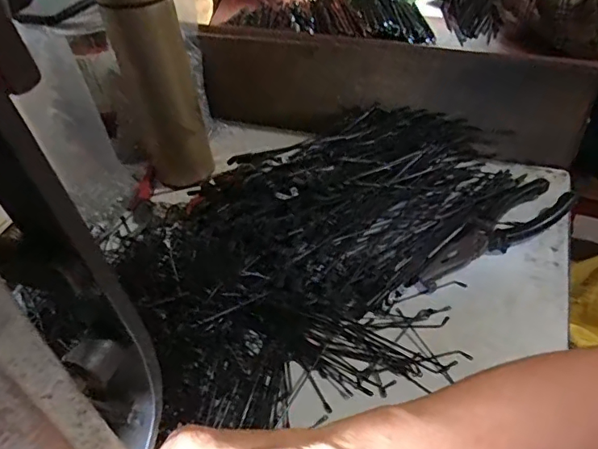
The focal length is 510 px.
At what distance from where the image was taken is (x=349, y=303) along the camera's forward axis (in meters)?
0.423

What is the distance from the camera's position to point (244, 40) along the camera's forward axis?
578 mm

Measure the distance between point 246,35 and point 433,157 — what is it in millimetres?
256

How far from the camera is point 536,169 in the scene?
20.72 inches

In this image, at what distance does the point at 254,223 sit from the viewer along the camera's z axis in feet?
1.496

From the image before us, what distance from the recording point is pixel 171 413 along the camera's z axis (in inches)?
14.39

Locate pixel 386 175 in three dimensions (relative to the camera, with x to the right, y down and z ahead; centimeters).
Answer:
(8.5, -4.7, 49.3)

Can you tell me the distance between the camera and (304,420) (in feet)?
1.199

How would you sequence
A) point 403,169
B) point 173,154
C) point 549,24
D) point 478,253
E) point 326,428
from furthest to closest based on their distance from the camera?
point 549,24
point 173,154
point 403,169
point 478,253
point 326,428

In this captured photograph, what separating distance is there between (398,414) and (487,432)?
50 mm

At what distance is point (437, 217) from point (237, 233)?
7.42 inches

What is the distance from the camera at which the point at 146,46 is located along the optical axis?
482 mm

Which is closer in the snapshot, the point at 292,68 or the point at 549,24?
the point at 292,68

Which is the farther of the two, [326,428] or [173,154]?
[173,154]

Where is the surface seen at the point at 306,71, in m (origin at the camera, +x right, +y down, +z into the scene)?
(0.008, -0.170, 0.573)

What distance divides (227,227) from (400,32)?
47.5cm

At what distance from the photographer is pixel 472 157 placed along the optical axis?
53.4cm

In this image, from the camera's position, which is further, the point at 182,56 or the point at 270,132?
the point at 270,132

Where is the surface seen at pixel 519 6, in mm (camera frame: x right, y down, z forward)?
(330, -326, 745)

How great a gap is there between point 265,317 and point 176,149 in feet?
0.763

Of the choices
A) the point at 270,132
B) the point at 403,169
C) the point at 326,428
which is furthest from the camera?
the point at 270,132

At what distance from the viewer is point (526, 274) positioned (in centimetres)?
43.9

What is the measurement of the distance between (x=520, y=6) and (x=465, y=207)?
0.428 m
